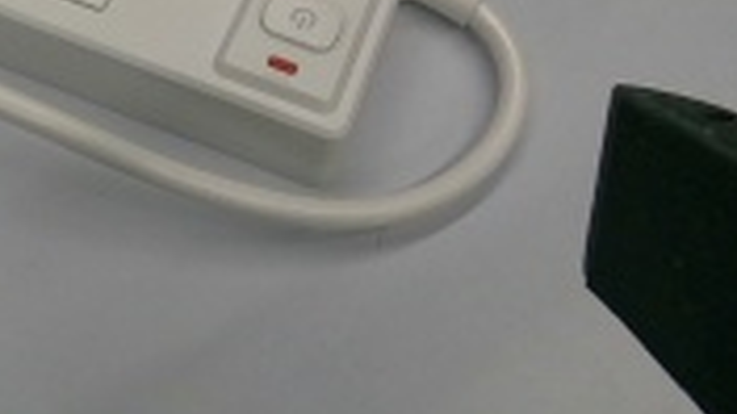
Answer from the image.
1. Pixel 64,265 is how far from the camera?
200 millimetres.
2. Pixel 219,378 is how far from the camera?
198 millimetres.
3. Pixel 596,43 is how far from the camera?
258 millimetres.
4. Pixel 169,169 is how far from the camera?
195 millimetres.
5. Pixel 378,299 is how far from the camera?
214 millimetres.
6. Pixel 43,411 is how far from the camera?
187 millimetres.
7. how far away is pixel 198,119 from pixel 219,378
60 millimetres.
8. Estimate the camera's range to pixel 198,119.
211 millimetres.
